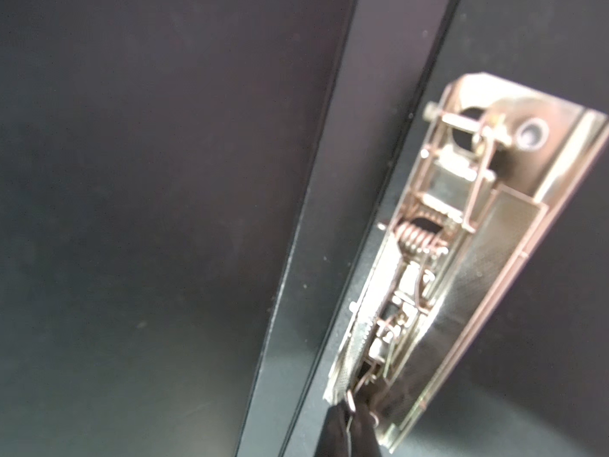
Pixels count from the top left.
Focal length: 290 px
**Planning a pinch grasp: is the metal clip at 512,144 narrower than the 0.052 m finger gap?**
Yes.

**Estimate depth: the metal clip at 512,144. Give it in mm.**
Roughly 66 mm.

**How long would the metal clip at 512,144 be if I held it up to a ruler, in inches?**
Around 4.3 in, longest side.

